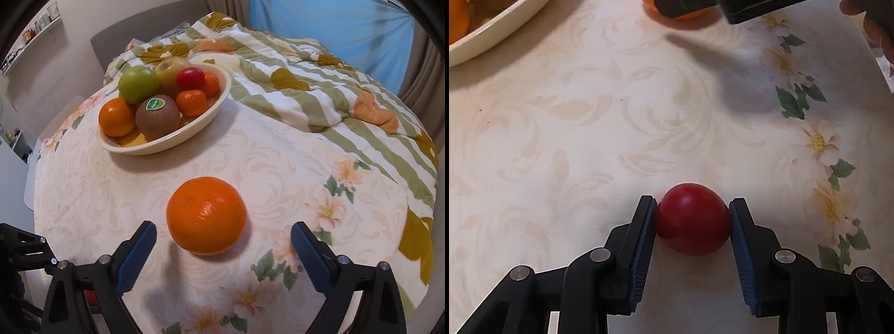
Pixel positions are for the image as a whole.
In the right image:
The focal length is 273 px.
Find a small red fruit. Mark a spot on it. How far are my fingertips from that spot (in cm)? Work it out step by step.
Where the fingertips would meet: pixel (693, 206), depth: about 13.1 cm
Small red fruit: pixel (692, 225), depth: about 10.3 cm
Ahead = object depth - fingertip depth = 10.3 - 13.1 = -2.8 cm
Right of the fingertips: about 0.0 cm
Down from the fingertips: about 0.0 cm
Straight-line distance = sqrt(ahead^2 + right^2 + down^2) = sqrt((-2.8)^2 + 0.0^2 + 0.0^2) = 2.8 cm
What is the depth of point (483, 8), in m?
0.141
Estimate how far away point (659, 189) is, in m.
0.133
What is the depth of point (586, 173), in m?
0.130
